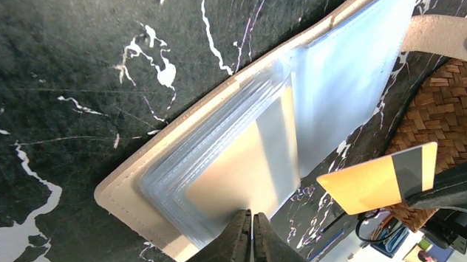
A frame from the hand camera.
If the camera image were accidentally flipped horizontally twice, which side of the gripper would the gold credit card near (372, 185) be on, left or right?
Right.
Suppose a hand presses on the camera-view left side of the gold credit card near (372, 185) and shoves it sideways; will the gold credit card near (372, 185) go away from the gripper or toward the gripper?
Away from the gripper.
